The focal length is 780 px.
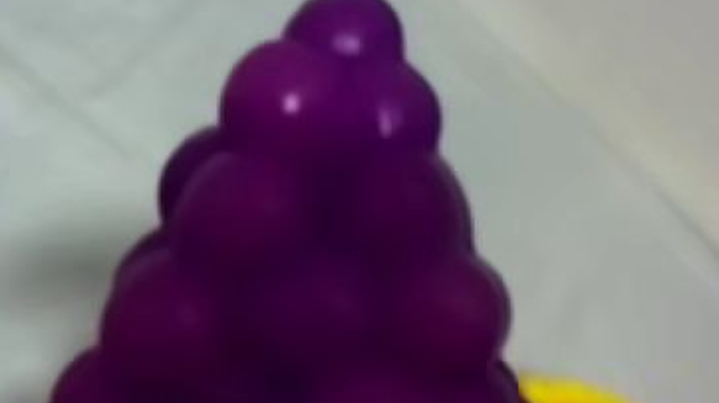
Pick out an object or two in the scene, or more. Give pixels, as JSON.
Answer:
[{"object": "grapes", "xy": [314, 310]}]

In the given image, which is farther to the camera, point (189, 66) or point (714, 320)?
point (714, 320)

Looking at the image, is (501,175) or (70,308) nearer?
(70,308)

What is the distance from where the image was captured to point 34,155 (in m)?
0.352

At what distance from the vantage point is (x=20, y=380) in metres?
0.321

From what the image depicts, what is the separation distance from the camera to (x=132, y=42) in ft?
1.259

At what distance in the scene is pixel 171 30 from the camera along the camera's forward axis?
392 millimetres

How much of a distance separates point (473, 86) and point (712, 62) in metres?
0.138

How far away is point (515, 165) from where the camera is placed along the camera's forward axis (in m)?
0.430

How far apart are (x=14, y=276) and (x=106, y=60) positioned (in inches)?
4.74

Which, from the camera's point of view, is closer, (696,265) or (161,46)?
(161,46)

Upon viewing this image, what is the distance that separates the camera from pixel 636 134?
1.465 ft

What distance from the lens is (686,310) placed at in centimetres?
43.7

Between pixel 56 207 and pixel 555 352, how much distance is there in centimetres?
26.7

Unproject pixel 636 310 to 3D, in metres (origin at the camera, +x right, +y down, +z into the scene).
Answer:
(0.161, 0.062, 0.426)

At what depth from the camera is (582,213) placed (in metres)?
0.433

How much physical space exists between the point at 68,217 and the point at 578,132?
0.291 metres

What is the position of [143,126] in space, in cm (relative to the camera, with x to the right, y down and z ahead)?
(-10.7, -3.8, 37.3)
